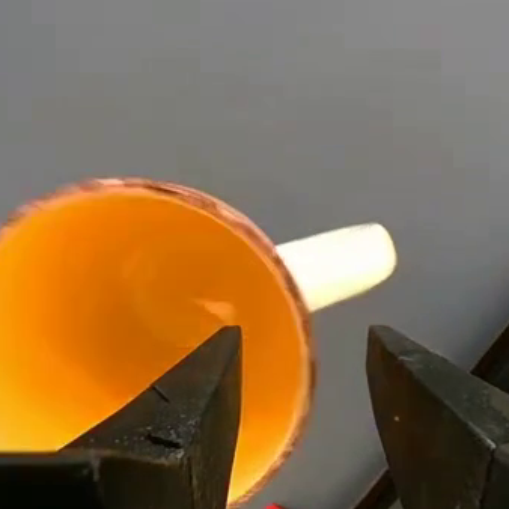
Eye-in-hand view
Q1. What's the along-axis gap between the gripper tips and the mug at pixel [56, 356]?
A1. That'd be 1.1 inches.

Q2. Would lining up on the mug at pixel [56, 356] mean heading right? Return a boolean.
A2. false

